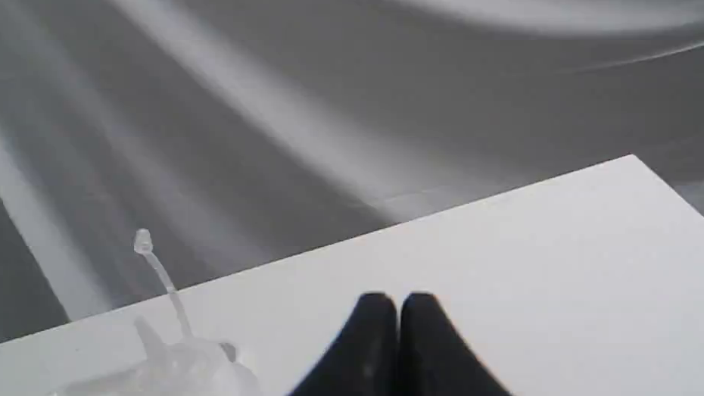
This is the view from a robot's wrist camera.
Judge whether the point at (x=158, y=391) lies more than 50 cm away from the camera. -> no
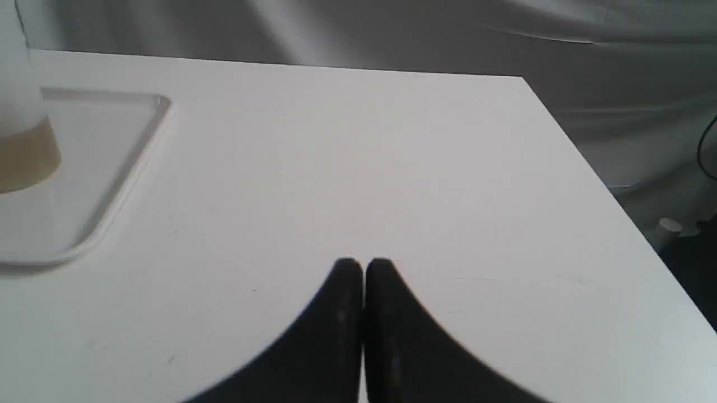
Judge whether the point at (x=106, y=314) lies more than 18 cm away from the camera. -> yes
